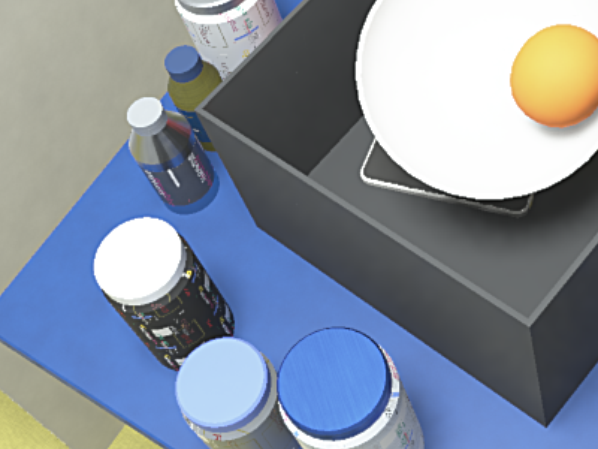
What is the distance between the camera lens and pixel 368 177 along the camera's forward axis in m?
0.951

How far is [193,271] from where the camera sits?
0.827 metres

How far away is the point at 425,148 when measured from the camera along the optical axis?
0.846 meters

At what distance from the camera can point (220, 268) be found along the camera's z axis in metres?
0.954

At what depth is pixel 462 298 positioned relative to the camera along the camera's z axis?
72.2 centimetres

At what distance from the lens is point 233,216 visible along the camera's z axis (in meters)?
0.978

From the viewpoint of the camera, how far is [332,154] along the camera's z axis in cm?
98.2

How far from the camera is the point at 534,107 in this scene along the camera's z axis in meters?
0.790
